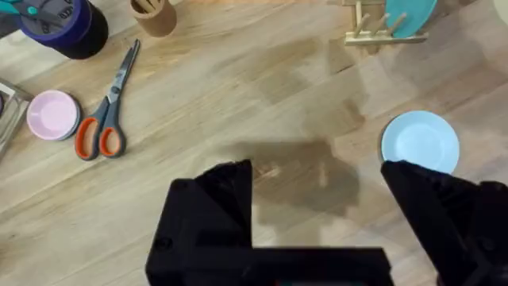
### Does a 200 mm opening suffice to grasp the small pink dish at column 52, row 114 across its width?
Yes.

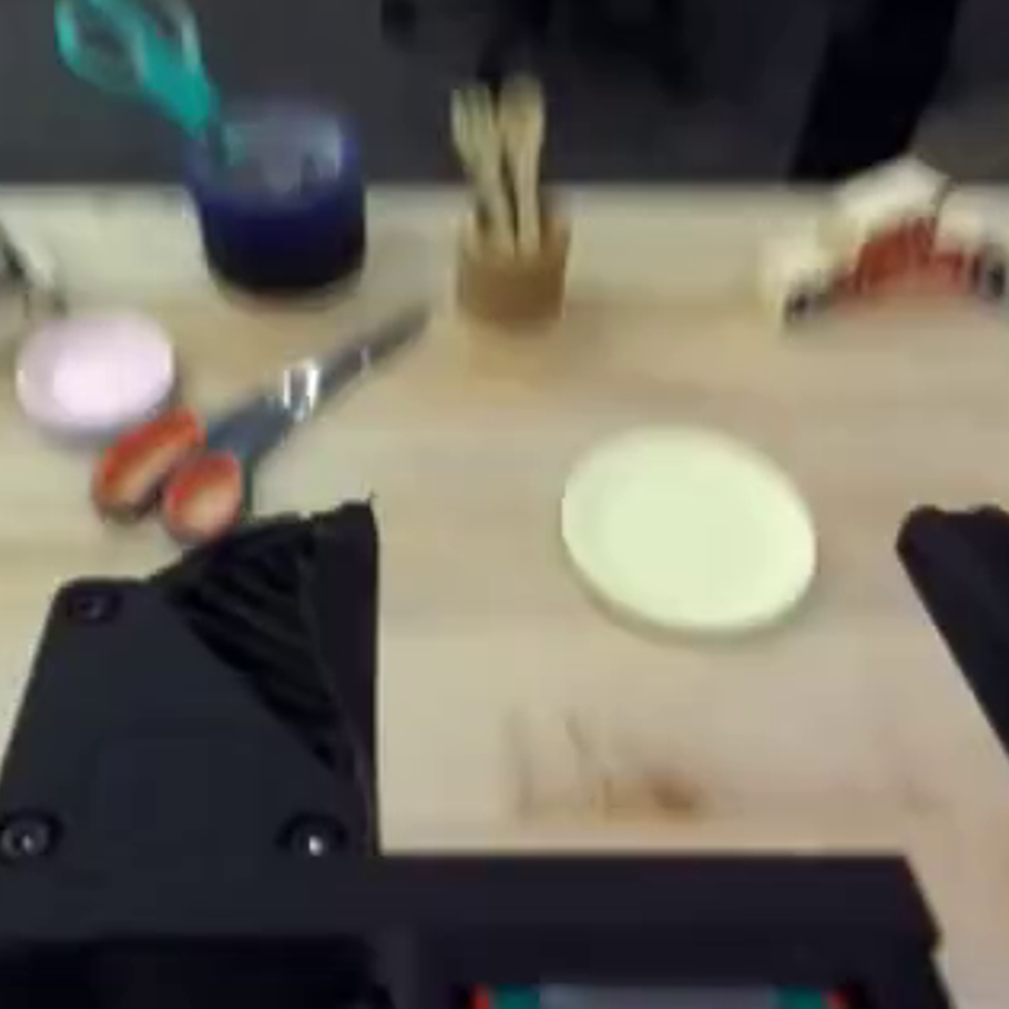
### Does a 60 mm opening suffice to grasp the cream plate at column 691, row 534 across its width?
No.

